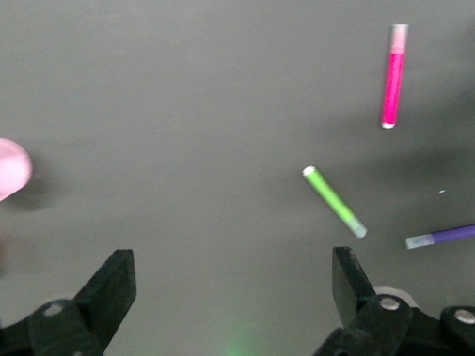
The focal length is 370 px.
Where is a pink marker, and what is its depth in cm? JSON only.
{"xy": [400, 29], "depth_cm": 45.1}
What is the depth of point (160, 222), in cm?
53.8
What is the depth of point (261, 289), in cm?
56.5
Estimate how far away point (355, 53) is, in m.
0.466
